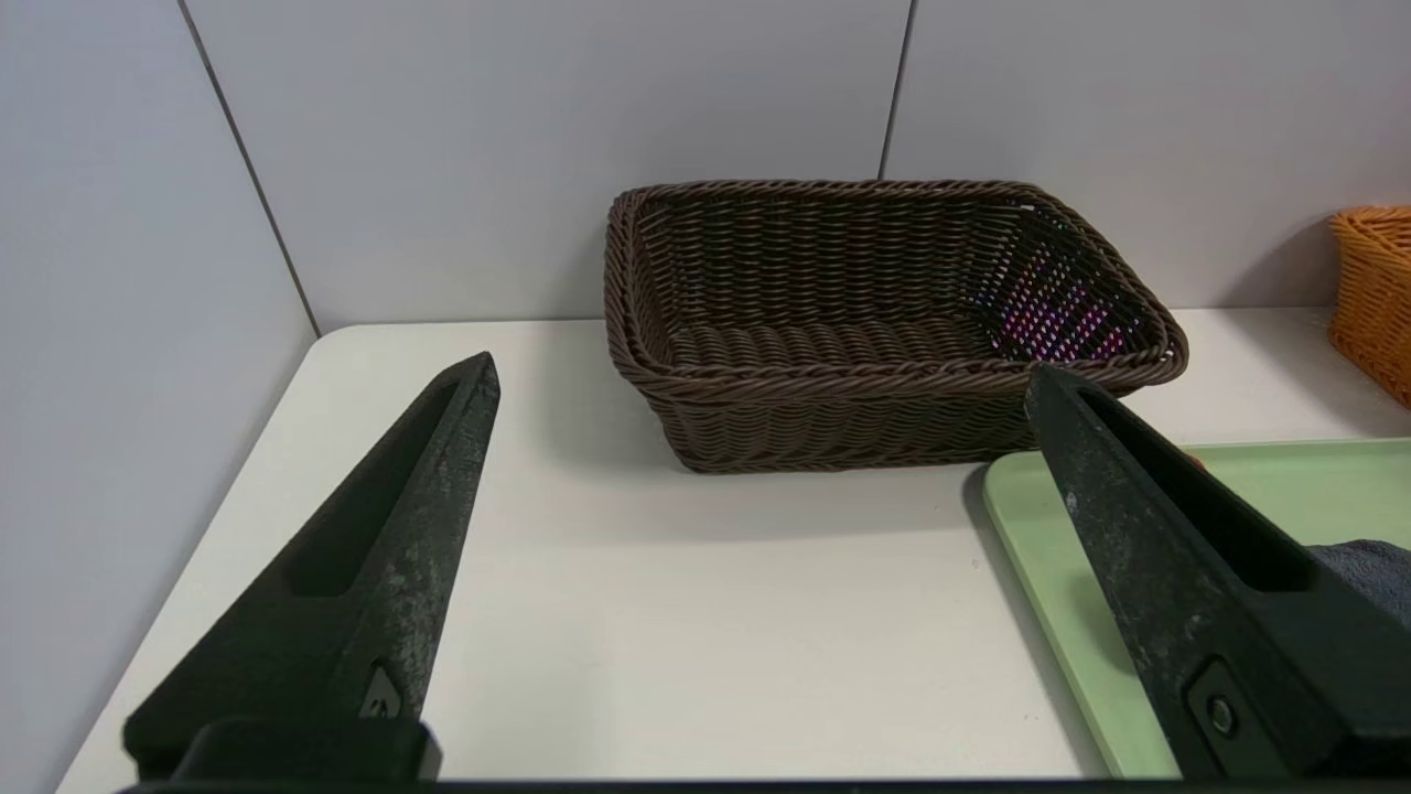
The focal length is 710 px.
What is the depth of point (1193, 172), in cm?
48.6
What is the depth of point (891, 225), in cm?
47.9
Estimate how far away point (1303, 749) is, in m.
0.064
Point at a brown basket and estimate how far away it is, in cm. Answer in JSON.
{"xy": [883, 330], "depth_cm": 51.1}
